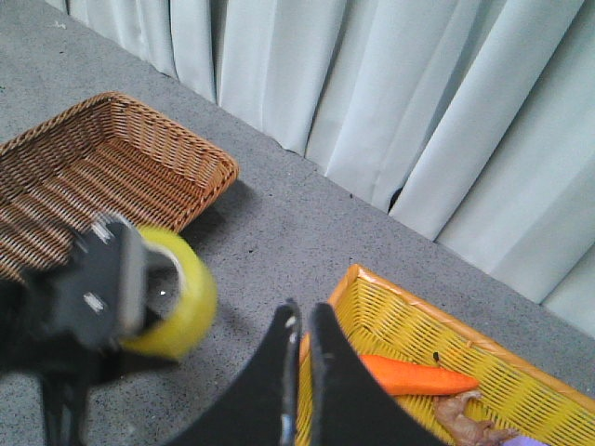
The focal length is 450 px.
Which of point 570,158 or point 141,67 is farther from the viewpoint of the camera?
point 141,67

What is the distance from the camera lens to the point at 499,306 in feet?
2.007

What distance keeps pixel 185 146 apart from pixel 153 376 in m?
0.298

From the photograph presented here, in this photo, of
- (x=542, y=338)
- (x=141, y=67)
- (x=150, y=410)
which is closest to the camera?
(x=150, y=410)

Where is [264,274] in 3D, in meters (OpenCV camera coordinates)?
(-0.047, 0.078, 0.578)

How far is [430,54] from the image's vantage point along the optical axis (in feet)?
1.608

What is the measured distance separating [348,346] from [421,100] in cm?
48.3

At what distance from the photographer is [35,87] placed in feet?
2.365

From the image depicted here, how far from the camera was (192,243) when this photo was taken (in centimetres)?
58.6

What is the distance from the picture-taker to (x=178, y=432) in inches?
17.52

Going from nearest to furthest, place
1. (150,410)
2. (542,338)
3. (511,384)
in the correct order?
(150,410) < (511,384) < (542,338)

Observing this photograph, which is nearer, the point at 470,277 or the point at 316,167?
the point at 470,277

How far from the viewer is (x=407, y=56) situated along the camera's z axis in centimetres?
49.9

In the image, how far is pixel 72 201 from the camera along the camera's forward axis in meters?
0.581

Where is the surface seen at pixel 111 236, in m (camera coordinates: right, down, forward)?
(-0.102, 0.012, 0.246)

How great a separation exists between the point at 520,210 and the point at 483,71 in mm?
189

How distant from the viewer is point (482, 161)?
21.73 inches

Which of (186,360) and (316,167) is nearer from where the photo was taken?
(186,360)

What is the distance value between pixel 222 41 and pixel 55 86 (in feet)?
0.930

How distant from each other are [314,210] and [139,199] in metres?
0.240

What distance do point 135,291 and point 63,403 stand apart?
8.7 centimetres

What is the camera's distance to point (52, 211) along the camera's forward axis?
1.855 ft

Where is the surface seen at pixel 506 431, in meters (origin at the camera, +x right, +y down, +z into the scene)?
(0.208, 0.221, 0.465)
